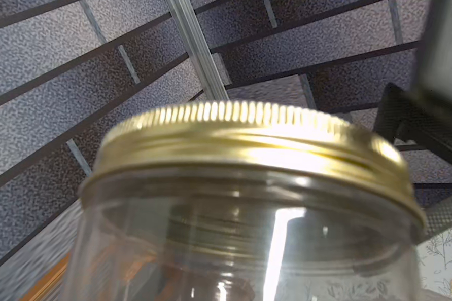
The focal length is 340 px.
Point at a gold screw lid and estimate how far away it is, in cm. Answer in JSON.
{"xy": [234, 133], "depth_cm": 5.5}
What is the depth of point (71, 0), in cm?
55.7
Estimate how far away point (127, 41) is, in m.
0.636
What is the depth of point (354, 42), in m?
0.595
